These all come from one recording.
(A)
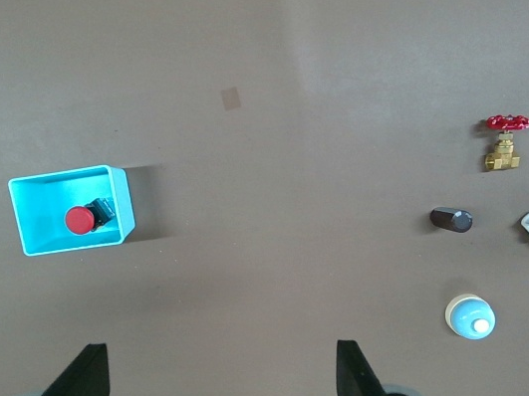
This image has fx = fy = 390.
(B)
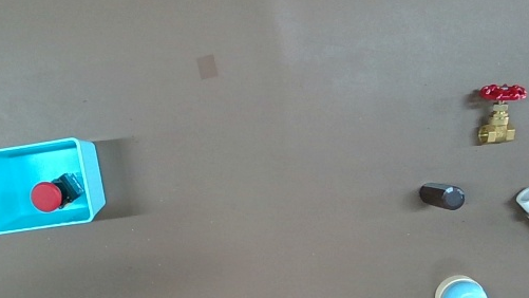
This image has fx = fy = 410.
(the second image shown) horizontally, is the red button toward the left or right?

left

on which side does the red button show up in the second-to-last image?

left

